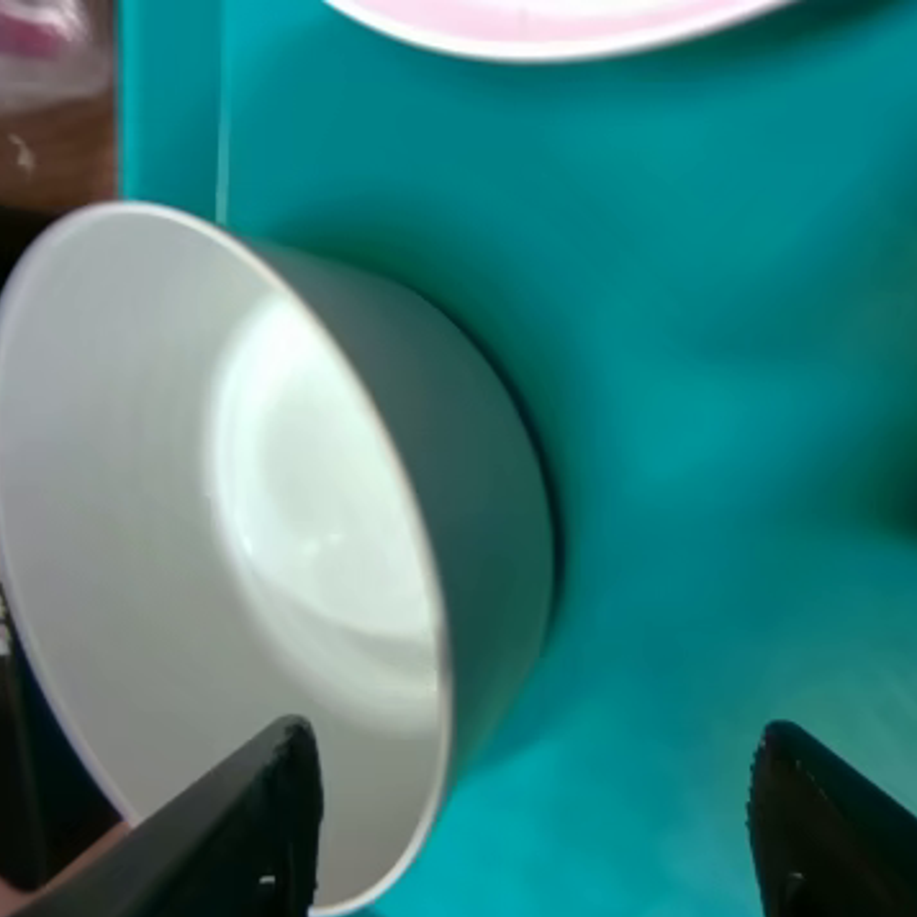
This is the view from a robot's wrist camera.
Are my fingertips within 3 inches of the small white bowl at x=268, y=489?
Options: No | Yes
No

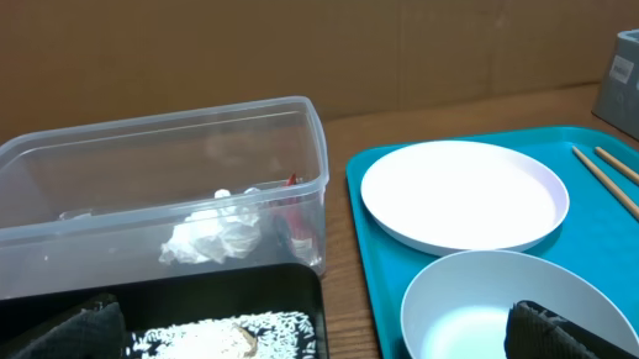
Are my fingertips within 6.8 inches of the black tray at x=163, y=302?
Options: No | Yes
No

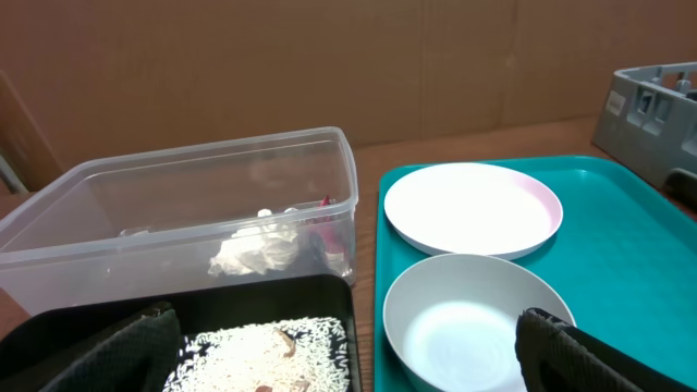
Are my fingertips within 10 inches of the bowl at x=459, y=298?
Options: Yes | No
Yes

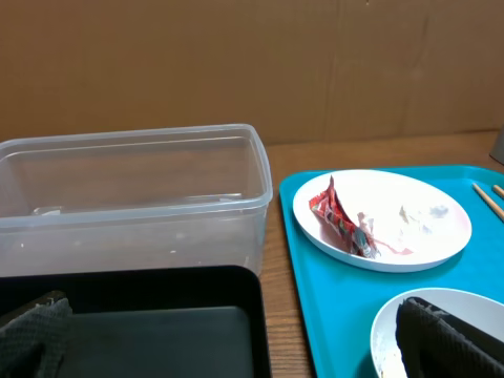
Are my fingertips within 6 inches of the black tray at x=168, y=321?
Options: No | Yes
No

